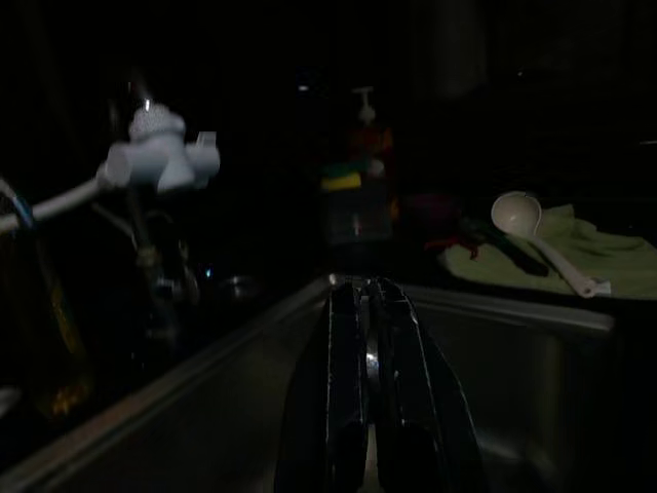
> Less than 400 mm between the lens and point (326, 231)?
no
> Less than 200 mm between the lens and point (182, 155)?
no
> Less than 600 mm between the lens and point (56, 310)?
yes
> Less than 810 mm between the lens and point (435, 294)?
yes
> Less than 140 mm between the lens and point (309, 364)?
yes
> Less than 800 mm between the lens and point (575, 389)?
yes
